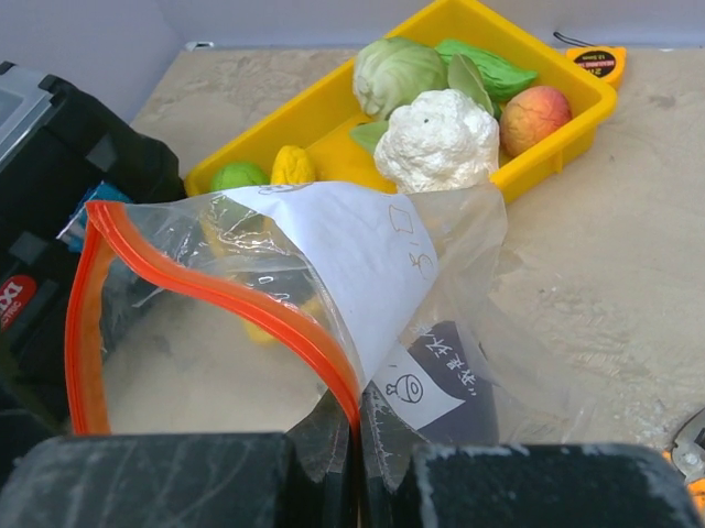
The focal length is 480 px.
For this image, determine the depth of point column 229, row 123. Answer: Maybe 0.656 meters.
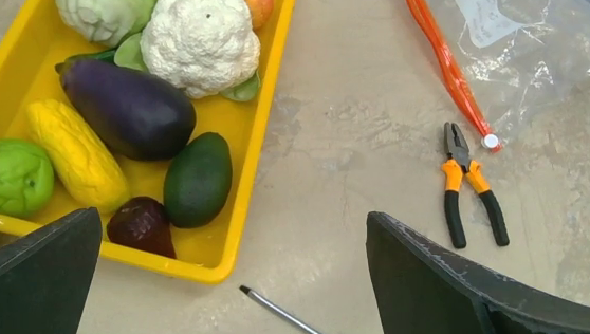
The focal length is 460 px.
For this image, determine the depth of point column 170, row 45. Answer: Maybe 0.403 meters.
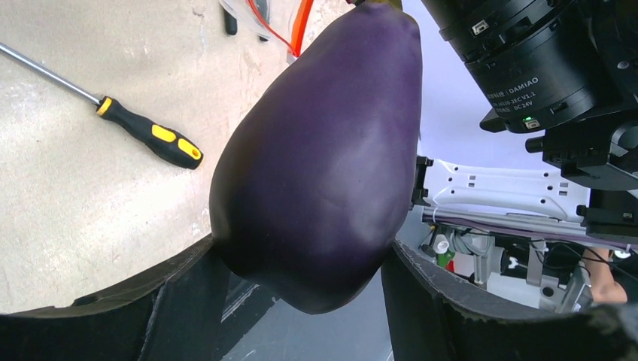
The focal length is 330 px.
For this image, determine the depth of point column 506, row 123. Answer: Maybe 0.184 meters.
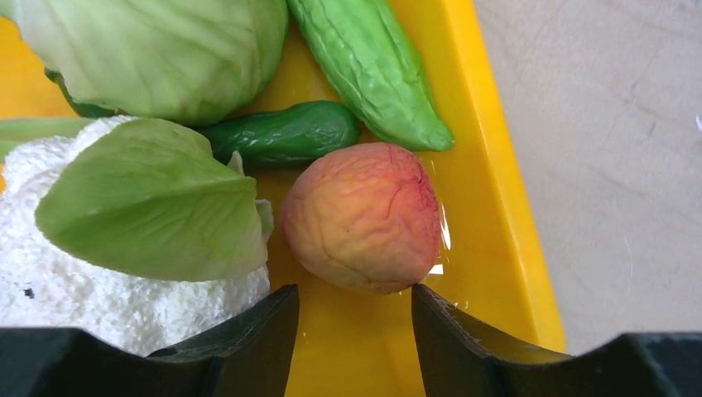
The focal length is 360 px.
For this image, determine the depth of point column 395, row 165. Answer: Maybe 0.128 meters.
